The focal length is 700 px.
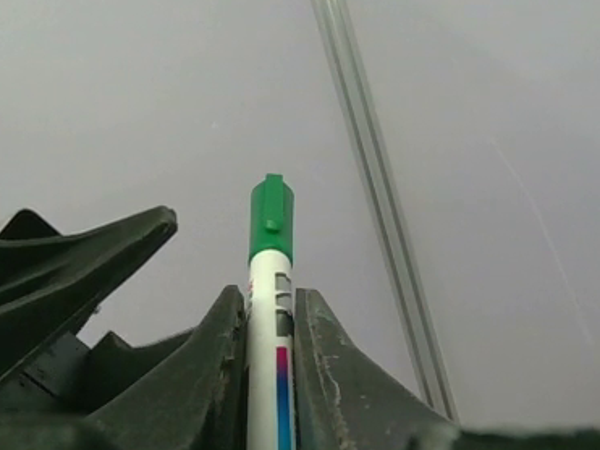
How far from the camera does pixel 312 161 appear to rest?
92.5 cm

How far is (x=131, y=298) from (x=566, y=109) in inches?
19.71

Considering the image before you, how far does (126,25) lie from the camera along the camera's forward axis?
81.2cm

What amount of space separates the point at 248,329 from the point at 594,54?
68.4 cm

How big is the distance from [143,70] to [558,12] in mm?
462

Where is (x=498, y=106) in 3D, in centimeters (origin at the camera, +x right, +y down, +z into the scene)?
(22.7, -13.6, 80.8)

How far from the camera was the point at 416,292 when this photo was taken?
0.954m

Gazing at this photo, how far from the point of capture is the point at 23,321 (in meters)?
0.173

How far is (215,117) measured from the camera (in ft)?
2.804

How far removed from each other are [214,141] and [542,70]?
38.1 cm

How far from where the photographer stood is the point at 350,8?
96.0cm

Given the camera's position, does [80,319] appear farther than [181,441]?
Yes

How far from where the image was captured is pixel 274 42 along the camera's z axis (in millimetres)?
928

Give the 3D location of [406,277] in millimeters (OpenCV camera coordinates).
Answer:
(143, 71, 952)

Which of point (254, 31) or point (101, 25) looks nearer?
point (101, 25)

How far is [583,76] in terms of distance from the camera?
2.379ft

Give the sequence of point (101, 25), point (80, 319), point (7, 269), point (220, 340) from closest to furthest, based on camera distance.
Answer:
1. point (220, 340)
2. point (80, 319)
3. point (7, 269)
4. point (101, 25)

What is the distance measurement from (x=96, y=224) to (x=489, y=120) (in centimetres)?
46.2

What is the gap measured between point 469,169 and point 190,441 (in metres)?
0.821

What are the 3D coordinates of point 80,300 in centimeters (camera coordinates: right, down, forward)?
(-5.5, 1.9, 17.4)

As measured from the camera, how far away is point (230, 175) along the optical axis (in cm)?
84.5

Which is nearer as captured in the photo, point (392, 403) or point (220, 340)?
point (392, 403)

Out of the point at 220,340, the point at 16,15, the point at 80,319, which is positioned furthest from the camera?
the point at 16,15
